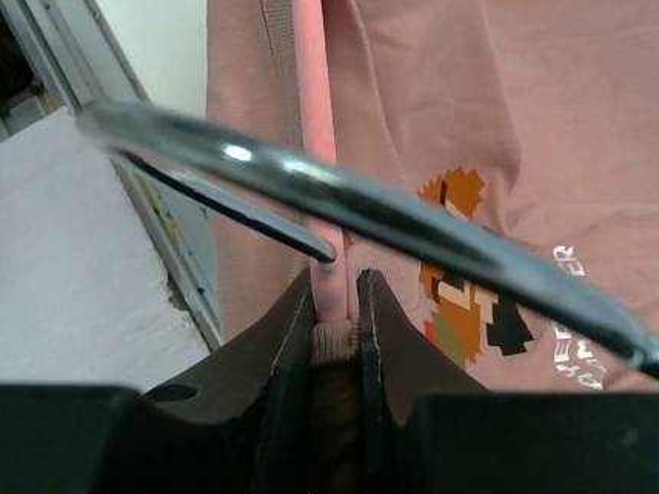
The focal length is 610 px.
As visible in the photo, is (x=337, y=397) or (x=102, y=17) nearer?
(x=337, y=397)

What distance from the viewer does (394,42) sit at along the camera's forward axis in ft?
0.70

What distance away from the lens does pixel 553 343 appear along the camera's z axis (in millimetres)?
358

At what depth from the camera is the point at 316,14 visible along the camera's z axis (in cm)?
12.6

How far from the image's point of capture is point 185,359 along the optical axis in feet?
1.30

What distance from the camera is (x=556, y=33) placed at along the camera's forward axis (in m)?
0.41

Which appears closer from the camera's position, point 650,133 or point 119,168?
point 650,133

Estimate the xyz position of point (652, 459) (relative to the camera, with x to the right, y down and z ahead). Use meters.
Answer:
(0.017, 0.011, 0.031)

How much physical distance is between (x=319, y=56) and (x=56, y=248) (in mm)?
350

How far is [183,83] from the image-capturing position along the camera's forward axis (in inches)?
17.07

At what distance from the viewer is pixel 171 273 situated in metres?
0.41

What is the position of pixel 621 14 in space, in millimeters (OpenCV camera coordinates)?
(207, -165, 405)

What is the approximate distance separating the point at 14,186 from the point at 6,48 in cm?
10.7

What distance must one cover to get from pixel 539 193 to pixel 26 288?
34.8 centimetres

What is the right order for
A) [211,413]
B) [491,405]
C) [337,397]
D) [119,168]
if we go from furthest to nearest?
[119,168], [337,397], [211,413], [491,405]

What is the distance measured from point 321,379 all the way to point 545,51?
367 mm

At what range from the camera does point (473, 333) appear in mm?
357

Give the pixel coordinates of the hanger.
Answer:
[308, 53]
